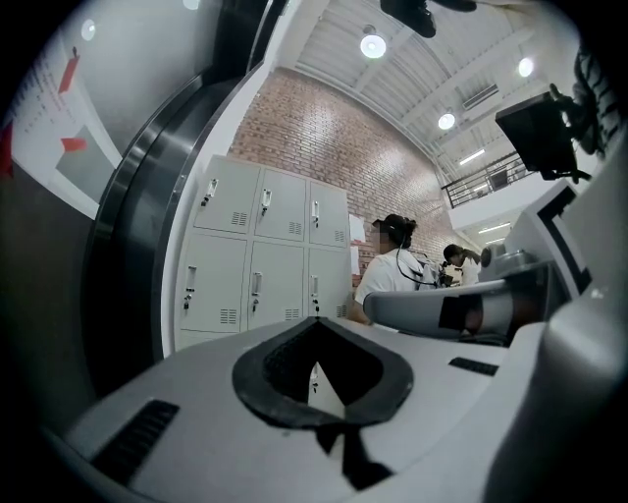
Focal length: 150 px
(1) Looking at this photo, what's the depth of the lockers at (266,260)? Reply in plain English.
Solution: Estimated at 670 mm.
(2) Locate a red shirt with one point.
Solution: This image doesn't seem to have a red shirt in it.
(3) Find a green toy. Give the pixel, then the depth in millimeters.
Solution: I can't tell, because I don't see any green toy.
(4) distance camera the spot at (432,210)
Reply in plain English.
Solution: 2954 mm.
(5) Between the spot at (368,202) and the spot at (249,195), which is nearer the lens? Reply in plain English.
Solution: Pretty sure it's the spot at (249,195).
